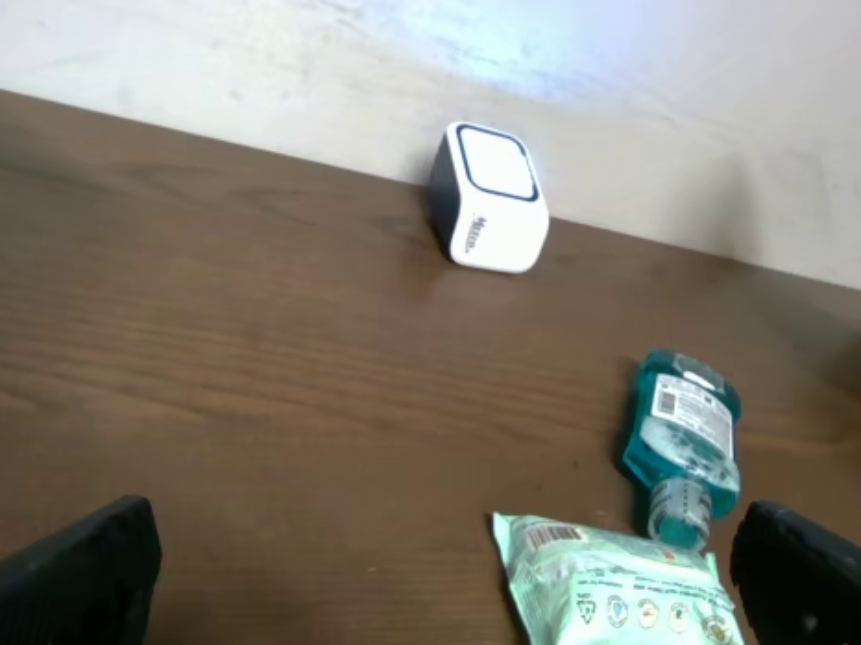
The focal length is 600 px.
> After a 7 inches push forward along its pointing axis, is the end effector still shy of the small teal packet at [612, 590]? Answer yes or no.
no
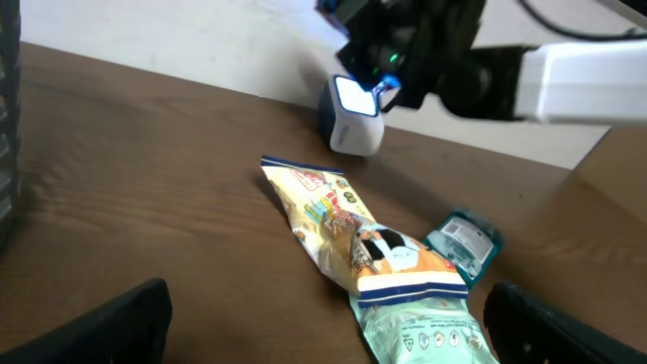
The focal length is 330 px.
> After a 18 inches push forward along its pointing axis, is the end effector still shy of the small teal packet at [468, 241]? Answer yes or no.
no
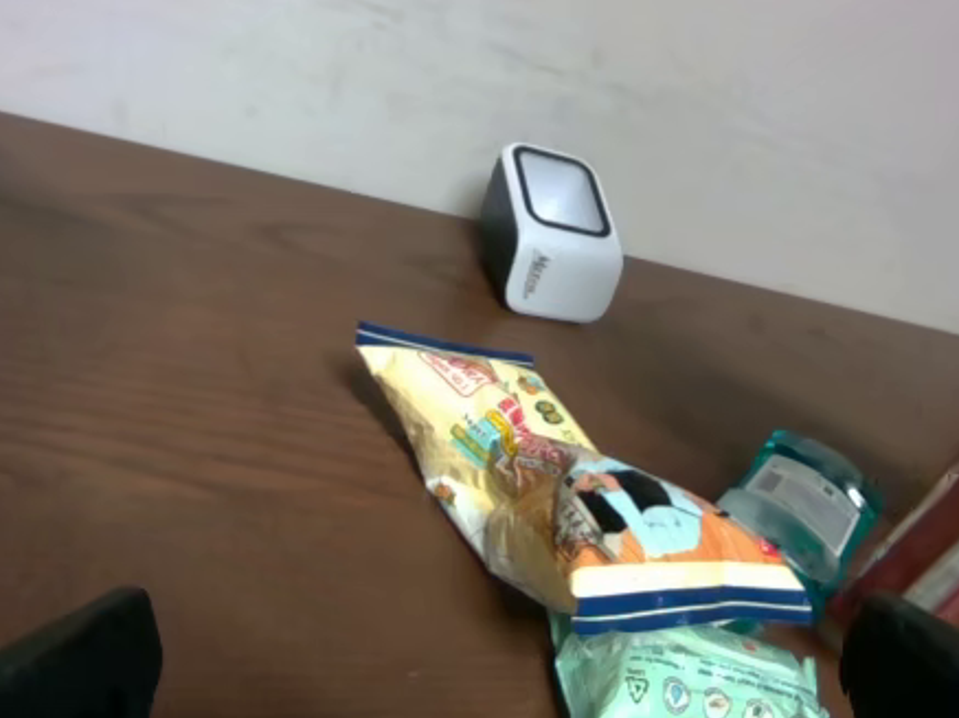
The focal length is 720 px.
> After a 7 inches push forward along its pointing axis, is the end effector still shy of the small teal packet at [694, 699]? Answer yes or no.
no
